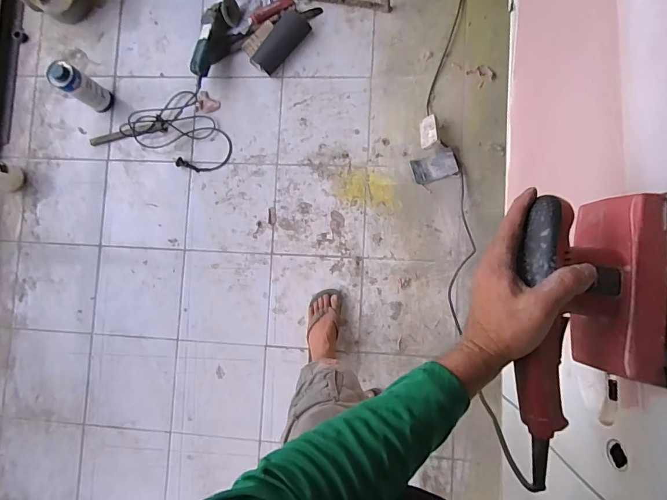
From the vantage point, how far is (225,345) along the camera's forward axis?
4.639 feet

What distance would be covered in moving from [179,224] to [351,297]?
0.67 metres

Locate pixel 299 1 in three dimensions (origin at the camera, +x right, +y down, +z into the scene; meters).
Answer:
(-0.123, -0.888, 1.462)

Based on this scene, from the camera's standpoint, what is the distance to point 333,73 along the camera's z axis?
143.3 cm

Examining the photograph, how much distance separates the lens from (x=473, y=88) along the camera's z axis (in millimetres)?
1378

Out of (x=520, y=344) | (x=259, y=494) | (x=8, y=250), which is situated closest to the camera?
(x=259, y=494)

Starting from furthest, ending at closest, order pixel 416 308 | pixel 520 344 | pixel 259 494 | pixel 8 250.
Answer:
1. pixel 8 250
2. pixel 416 308
3. pixel 520 344
4. pixel 259 494

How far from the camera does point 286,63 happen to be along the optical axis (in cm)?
143.6

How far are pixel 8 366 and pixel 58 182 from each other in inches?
28.63

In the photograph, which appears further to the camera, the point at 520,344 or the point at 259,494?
the point at 520,344

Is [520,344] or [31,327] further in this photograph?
[31,327]

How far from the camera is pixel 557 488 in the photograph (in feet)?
2.20

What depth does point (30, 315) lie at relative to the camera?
154.1 cm

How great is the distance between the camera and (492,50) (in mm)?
1380

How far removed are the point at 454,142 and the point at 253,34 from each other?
79.6cm

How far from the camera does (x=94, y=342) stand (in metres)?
1.49

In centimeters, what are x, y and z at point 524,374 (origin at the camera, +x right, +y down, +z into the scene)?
(18.5, 12.1, 39.7)

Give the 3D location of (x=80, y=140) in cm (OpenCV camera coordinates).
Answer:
(-94.2, -40.9, 152.6)

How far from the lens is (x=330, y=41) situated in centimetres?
143.7

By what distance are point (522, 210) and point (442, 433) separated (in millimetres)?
223

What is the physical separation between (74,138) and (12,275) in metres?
0.56

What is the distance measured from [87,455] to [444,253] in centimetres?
148.5

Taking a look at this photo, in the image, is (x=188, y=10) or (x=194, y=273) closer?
(x=194, y=273)
